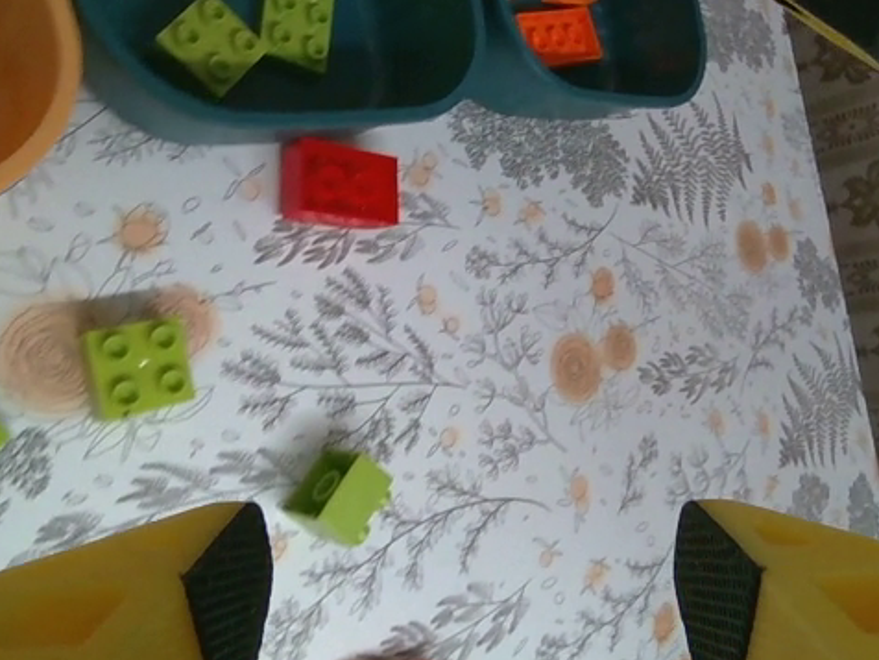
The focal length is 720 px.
> The green square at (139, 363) doesn't move. Which direction in the frame, up or down, does the red lego at (335, 185) have to travel to reach it?
Down.
> Moving the red lego at (335, 185) horizontally to reach the green square: right or left?
Left.
> Does the red lego at (335, 185) span more than 3 in in width? Write 1 for yes and 0 for no.
0
